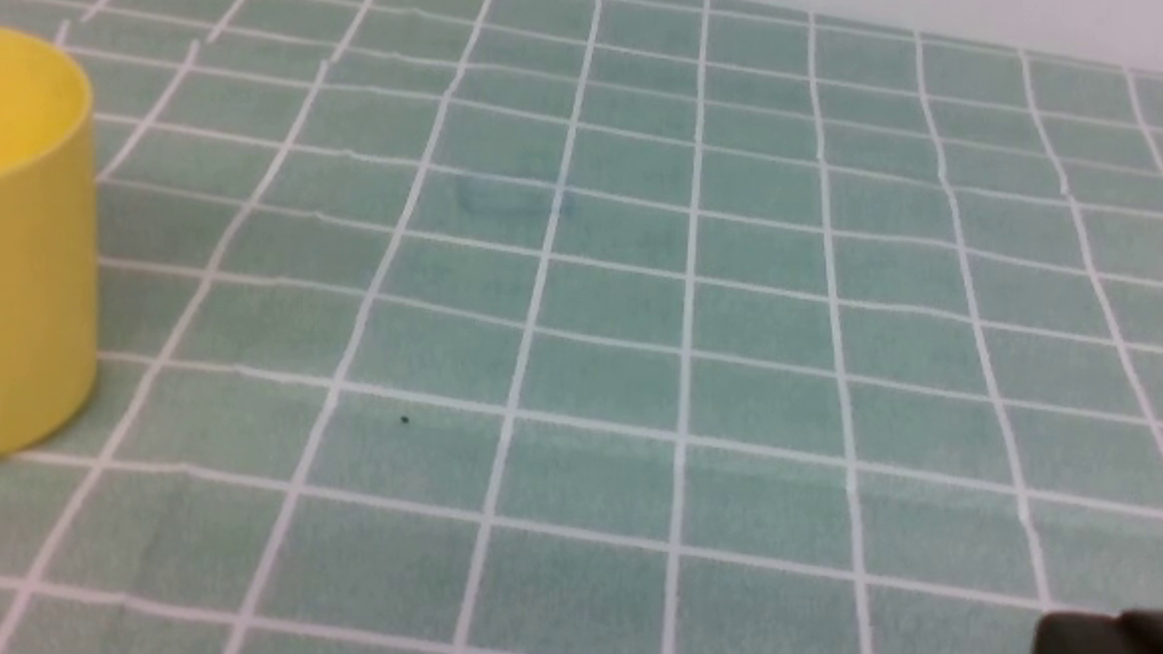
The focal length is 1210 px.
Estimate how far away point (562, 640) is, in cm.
28.4
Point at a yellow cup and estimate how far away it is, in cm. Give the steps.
Location: (47, 97)
Edges: (48, 45), (48, 434)
Apparent size = 434 - 45 = 389 px
True size ≈ 9.4 cm
Depth = focal length · true size / apparent size = 1210 · 9.4 / 389 = 29.2 cm
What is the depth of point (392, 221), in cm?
40.2
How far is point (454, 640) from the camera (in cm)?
28.0
